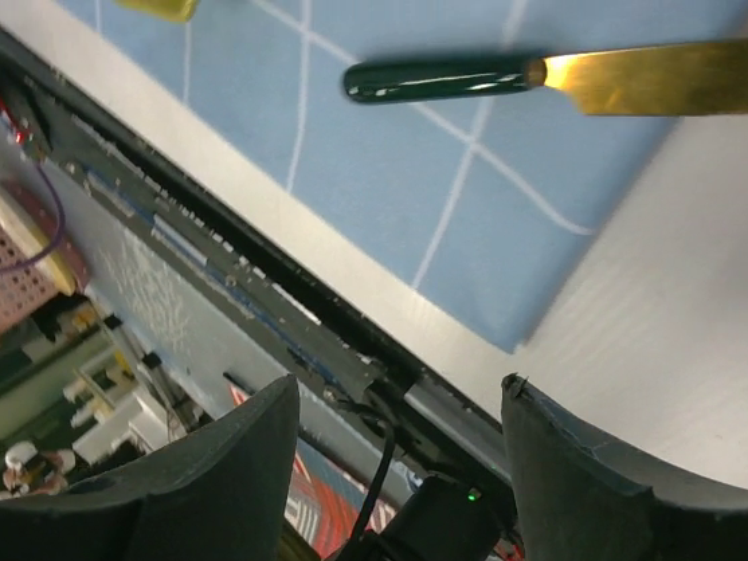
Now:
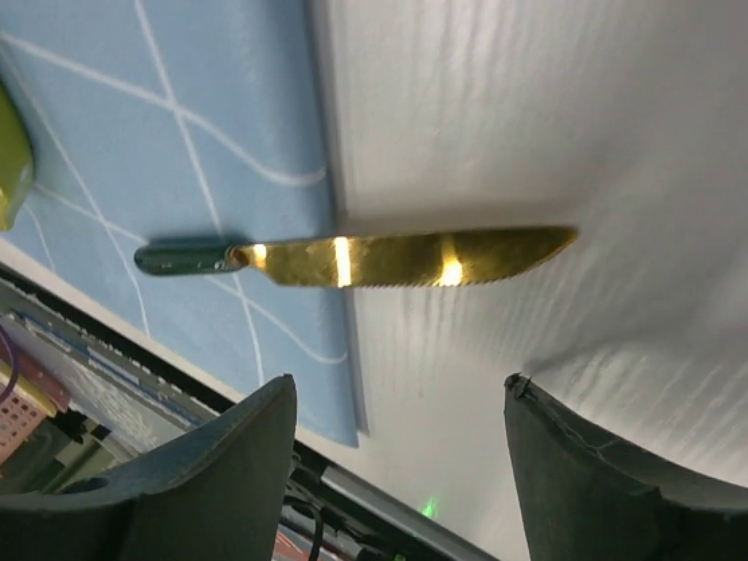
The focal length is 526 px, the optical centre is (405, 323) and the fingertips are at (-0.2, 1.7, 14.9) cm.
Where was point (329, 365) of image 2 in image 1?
[576, 236]
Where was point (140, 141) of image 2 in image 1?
out of view
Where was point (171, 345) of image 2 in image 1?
[317, 205]
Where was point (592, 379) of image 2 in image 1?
out of view
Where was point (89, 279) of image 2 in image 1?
[231, 114]
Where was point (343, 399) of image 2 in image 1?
[548, 286]
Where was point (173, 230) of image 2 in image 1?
[418, 40]
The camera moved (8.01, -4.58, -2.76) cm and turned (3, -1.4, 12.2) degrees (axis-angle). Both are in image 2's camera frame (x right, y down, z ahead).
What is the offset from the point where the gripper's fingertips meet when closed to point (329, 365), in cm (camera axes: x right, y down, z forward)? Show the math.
Same point in image 1: (576, 236)
Lens distortion: small
With the camera's turn undone = (576, 236) rotated by (-3, 1.4, -12.2) degrees = (569, 228)
Disparity in x = 569 − 329 = 240 px
Pixels from centre = 569 − 405 = 164 px
Depth = (focal length × move right − pixels from centre × move ahead) / disparity = (526 × 8.01 − 164 × (-2.76)) / 240 = (4213.26 − (-452.64)) / 240 = 4665.9 / 240 = 19.4 cm
Right of the camera = (x − centre x) × depth / focal length = (329 − 405) × 19.4 / 526 = -2.8 cm
Down from the camera = (y − centre y) × depth / focal length = (365 − 323) × 19.4 / 526 = 1.5 cm
From the fingertips = (right, down, depth) − fingertips = (-2.8, 1.5, 19.4) − (-0.2, 1.7, 14.9) = (-2.6, -0.2, 4.5) cm
If I closed now, would that point be between the fingertips? no
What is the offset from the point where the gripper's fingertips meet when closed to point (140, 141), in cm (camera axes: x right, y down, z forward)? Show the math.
Same point in image 1: out of view, so can't triangulate
Depth by eye ≈ 16.6 cm
Right of the camera = (x − centre x) × depth / focal length = (140 − 405) × 16.6 / 526 = -8.4 cm
Down from the camera = (y − centre y) × depth / focal length = (141 − 323) × 16.6 / 526 = -5.7 cm
From the fingertips = (right, down, depth) − fingertips = (-8.4, -5.7, 16.6) − (-0.2, 1.7, 14.9) = (-8.2, -7.4, 1.7) cm
If I closed now, would that point be between the fingertips? no
